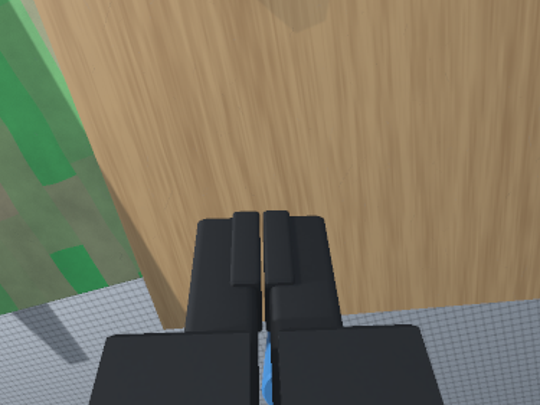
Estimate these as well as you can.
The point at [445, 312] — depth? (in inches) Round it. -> 56
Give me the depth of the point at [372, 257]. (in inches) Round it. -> 15
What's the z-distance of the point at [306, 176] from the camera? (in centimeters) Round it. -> 35
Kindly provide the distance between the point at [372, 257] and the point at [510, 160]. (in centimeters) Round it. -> 15
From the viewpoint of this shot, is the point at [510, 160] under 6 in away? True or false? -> false
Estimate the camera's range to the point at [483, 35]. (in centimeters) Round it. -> 29
